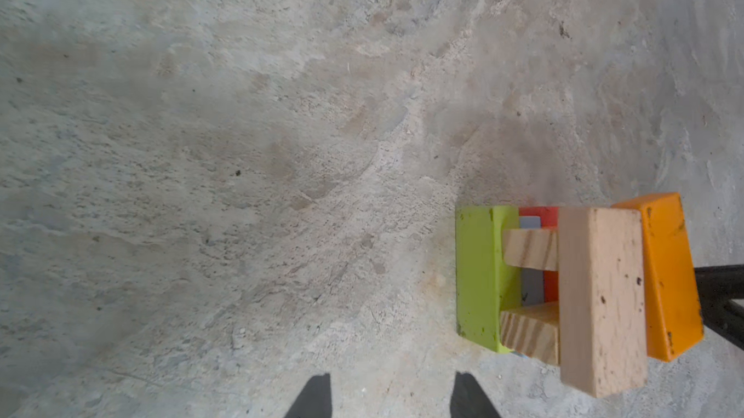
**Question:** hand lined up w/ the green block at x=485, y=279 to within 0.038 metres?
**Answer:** no

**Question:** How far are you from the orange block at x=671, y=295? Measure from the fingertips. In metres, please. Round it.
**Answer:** roughly 0.12 metres

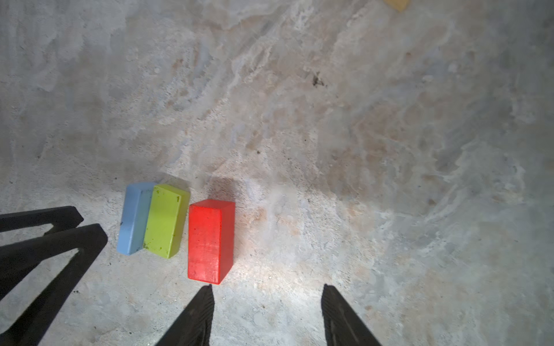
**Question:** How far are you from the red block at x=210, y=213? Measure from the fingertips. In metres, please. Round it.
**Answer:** roughly 0.08 metres

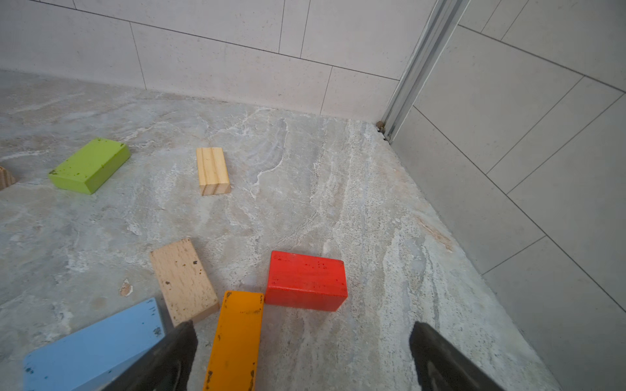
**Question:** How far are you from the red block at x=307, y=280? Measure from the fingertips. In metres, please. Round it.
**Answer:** roughly 0.07 metres

